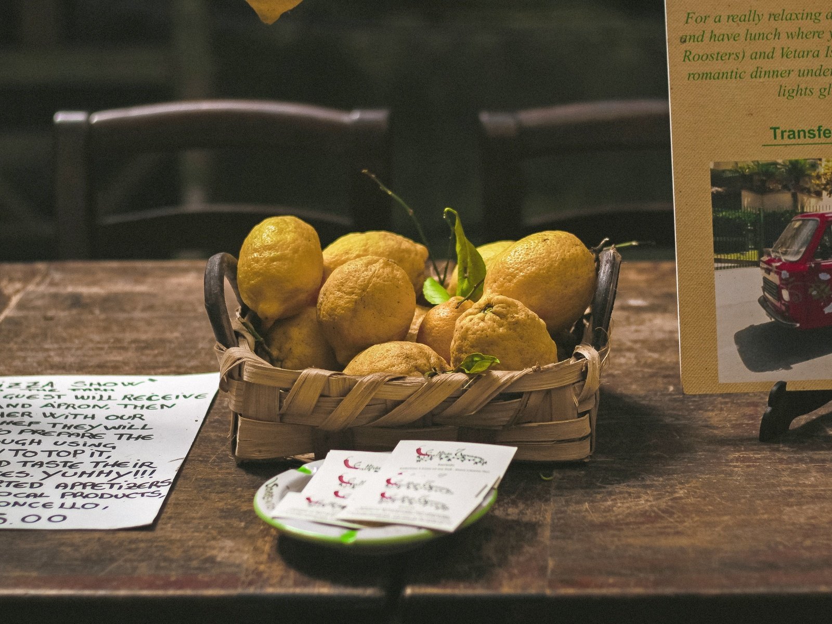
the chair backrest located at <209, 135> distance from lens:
170.5 centimeters
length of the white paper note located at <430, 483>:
13.2 centimeters
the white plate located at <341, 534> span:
15.1 centimeters
